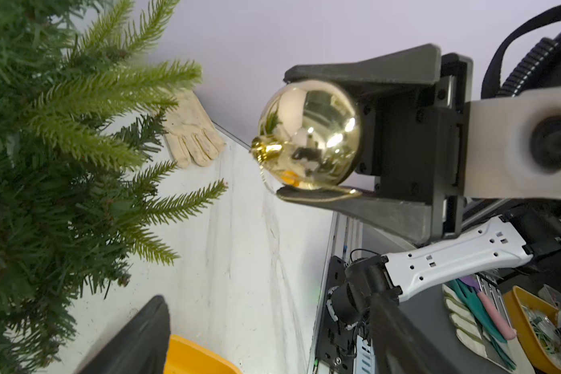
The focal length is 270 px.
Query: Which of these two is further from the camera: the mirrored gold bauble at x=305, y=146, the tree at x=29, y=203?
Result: the tree
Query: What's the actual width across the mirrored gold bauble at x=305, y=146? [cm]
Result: approx. 5.2 cm
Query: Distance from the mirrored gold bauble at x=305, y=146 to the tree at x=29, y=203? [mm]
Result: approx. 210 mm
